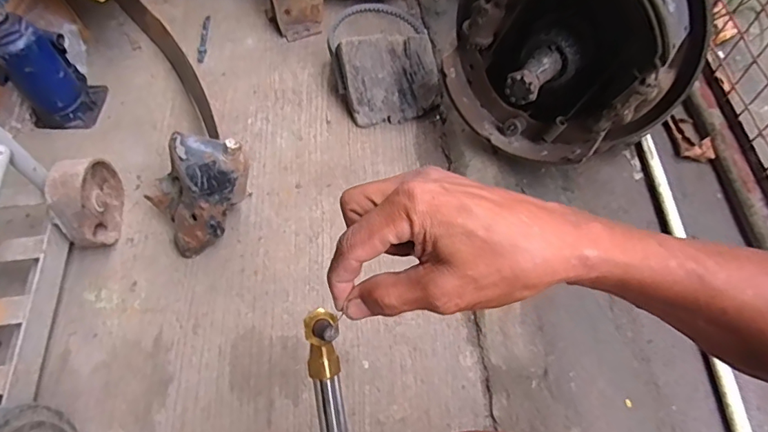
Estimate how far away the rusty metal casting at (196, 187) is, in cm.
76.5
